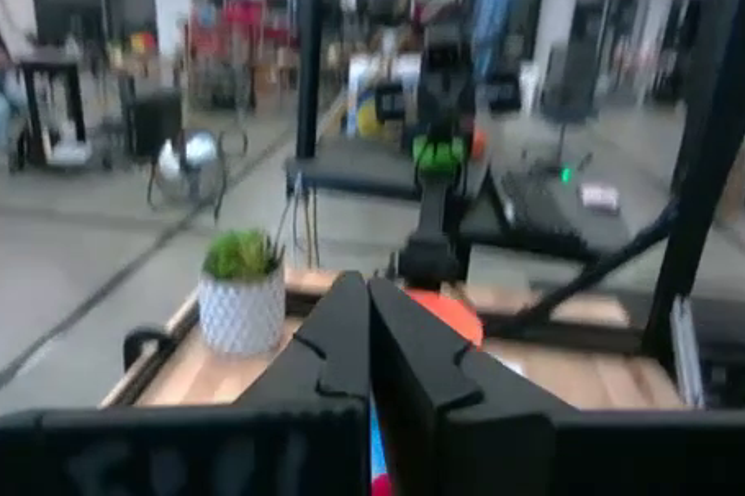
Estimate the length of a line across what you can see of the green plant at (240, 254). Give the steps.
Real span: about 11.4 cm
Opposite edges: (207, 254), (282, 254)
Span in the image = 282 - 207 = 75 px
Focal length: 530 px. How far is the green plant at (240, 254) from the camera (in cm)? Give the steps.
Depth = focal length * real span / span in the image = 530 * 11.4 / 75 = 80.6 cm
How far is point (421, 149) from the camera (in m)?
1.021
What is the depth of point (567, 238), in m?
1.064
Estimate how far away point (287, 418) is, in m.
0.036
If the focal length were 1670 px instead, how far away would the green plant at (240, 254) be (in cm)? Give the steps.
Depth = focal length * real span / span in the image = 1670 * 11.4 / 75 = 253.8 cm
